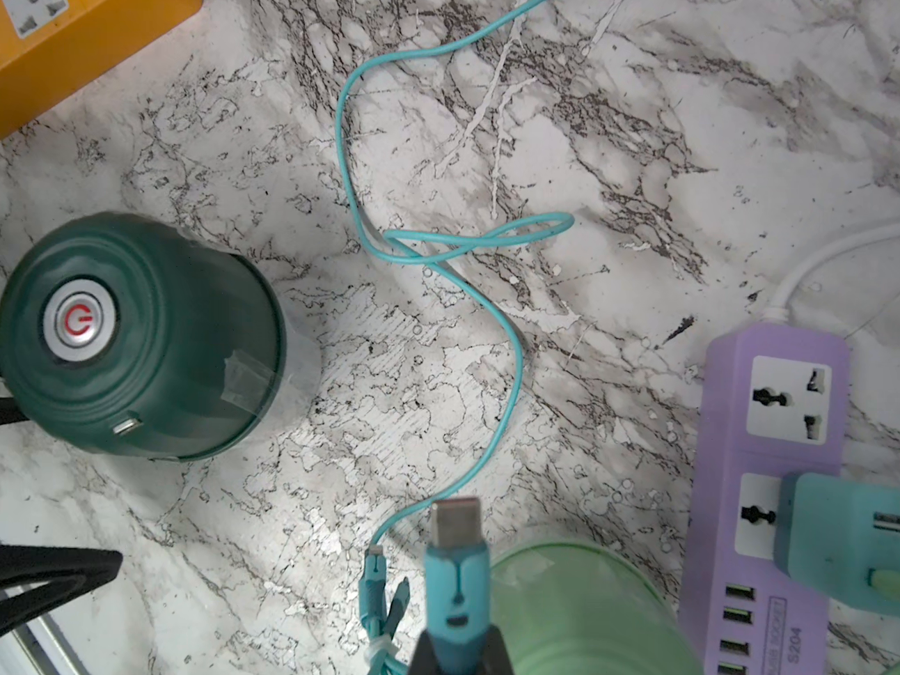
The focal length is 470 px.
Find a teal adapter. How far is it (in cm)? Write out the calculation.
Pixel: (848, 545)
Edges: (842, 601), (863, 483)
Apparent size = sqrt((863 - 842)**2 + (601 - 483)**2) = 120 px
True size ~ 3.9 cm
Distance from the camera = focal length * true size / apparent size = 470 * 3.9 / 120 = 15.3 cm
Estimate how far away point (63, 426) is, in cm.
15.4
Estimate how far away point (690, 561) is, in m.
0.23
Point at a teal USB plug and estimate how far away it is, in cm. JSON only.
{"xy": [456, 566], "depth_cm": 7.7}
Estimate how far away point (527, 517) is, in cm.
24.6
